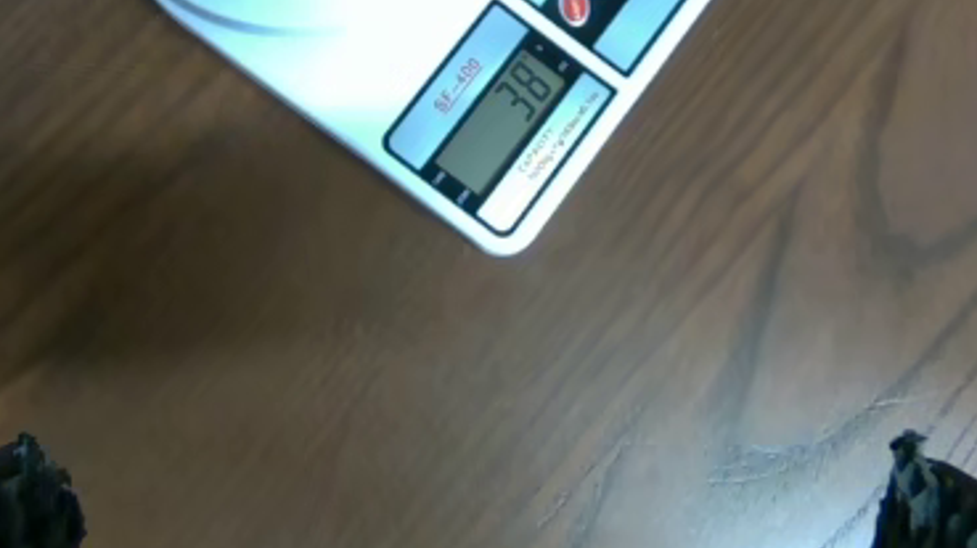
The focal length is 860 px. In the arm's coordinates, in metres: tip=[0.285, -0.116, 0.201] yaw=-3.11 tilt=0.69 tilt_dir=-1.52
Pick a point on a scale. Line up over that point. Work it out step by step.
Scale: at (464, 41)
Where the gripper would land: (485, 436)
Offset right in the image ≈ -0.008 m
Offset up in the image ≈ 0.134 m
Image right, in the arm's axes = (cos(yaw), sin(yaw)) = (cos(-3.11), sin(-3.11)) = (-1.000, -0.032)
Image up, in the arm's axes = (-sin(yaw), cos(yaw)) = (0.032, -1.000)
Move = offset right · image right + offset up · image up = -0.008 · (-1.000, -0.032) + 0.134 · (0.032, -1.000) = (0.012, -0.134) m
New position = tip + move = (0.285, -0.116) + (0.012, -0.134) = (0.297, -0.250) m
Distance to move = √(0.012² + (-0.134)²) = 0.135 m
Lined up before moving (within 0.02 m)? 0.135 ≥ 0.02, so no
